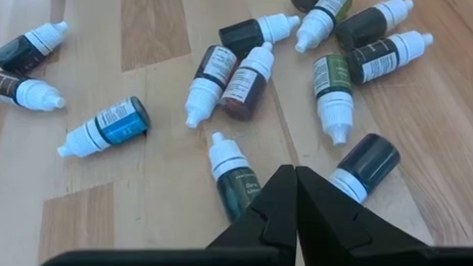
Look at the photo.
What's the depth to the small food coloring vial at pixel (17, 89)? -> Roughly 0.191 m
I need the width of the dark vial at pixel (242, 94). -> Roughly 0.018 m
